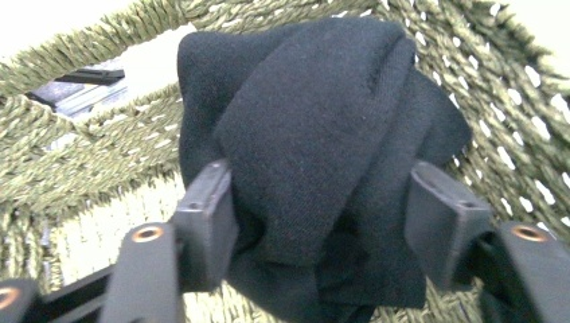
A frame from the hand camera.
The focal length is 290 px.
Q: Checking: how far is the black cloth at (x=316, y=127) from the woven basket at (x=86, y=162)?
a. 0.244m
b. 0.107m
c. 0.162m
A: c
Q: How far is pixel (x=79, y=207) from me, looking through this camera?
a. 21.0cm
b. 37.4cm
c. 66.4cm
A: a
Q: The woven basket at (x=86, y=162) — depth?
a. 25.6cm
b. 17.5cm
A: b
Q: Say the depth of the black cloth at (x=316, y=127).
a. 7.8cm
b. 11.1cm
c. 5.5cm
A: a
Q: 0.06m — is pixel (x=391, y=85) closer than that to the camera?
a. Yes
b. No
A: b
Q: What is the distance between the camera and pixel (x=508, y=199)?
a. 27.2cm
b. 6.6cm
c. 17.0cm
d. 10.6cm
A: d
